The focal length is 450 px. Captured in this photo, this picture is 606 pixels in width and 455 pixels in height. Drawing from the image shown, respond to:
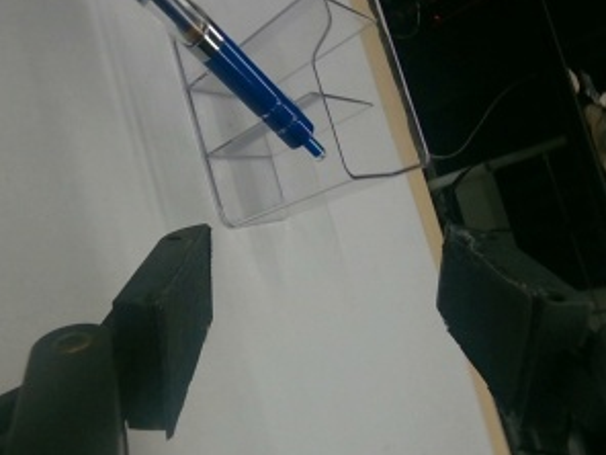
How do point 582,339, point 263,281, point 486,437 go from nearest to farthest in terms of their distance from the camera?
point 582,339 < point 263,281 < point 486,437

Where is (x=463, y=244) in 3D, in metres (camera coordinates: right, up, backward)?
(0.032, -0.003, -0.090)

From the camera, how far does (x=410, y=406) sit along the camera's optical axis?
1.081ft

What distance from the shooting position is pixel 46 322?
0.165 meters

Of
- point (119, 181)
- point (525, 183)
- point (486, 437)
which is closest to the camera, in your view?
point (119, 181)

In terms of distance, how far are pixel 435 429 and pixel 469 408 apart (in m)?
0.068

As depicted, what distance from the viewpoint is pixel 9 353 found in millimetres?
153

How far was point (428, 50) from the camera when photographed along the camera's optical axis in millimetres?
1778

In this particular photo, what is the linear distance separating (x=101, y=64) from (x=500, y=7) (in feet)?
5.983

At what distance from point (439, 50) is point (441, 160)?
0.449 m

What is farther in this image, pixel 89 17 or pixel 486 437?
pixel 486 437

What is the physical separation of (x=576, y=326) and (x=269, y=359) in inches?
7.58

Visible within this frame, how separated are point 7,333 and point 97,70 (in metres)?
0.129

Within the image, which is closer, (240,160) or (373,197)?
(240,160)

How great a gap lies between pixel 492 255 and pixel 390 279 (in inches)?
10.96

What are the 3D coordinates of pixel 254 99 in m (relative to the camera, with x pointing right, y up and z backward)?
(-0.016, 0.042, -0.145)

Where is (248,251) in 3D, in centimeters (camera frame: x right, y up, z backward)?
(-3.1, -1.4, -25.5)

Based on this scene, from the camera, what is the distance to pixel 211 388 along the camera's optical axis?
211 mm

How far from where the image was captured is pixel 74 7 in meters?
0.215

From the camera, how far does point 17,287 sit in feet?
0.528

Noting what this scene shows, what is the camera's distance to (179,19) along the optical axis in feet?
0.421

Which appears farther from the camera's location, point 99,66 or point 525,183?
point 525,183

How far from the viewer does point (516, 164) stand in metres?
1.487
